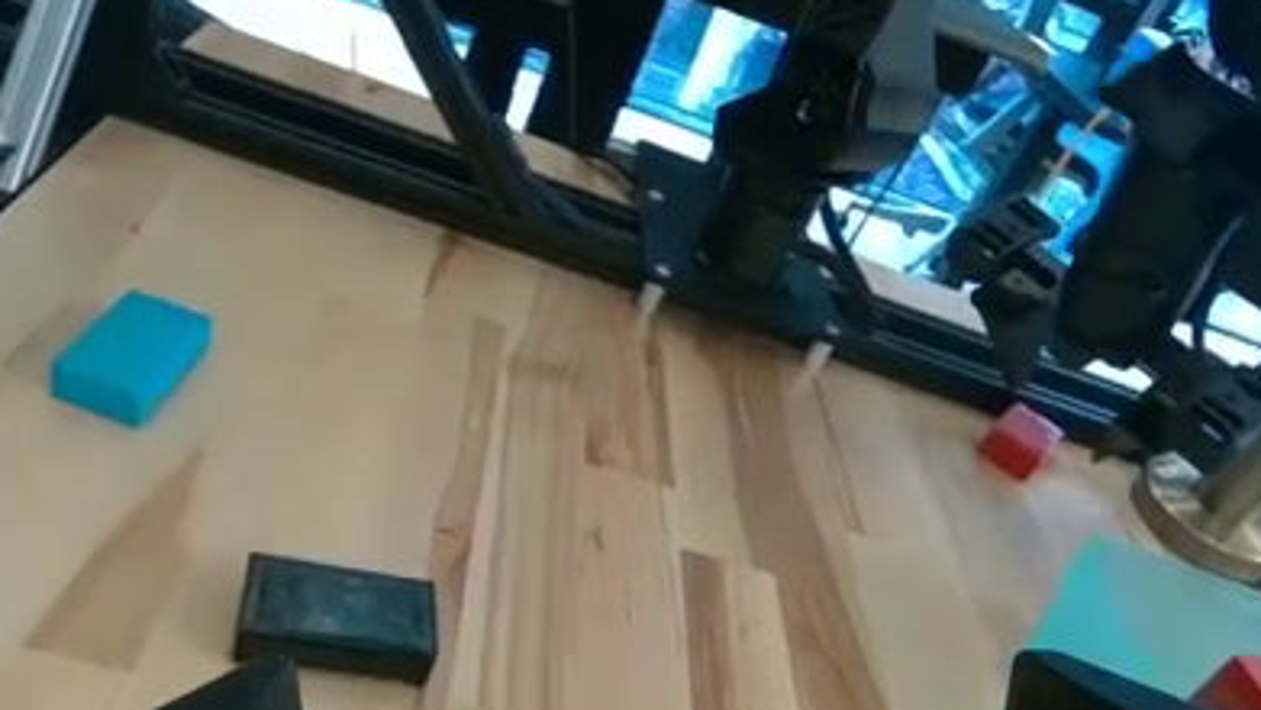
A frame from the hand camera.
### A robot reported the teal block at [124, 366] as the less distant object compared with the red block at [1020, 443]. Was that report accurate?
[a] no [b] yes
b

### Printed on a clear overhead transparency and flipped over, which side of the red block at [1020, 443] would the teal block at [124, 366] show up on, left or right?
[a] left [b] right
b

### If you packed items into a bag while scanning the picture left to right, would the teal block at [124, 366] go in after the red block at [1020, 443]?
[a] yes [b] no
b

